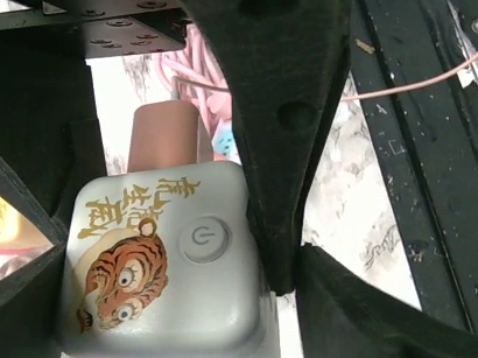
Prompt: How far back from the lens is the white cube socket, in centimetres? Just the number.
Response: 11.5

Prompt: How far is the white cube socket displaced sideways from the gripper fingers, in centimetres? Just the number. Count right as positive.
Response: -0.4

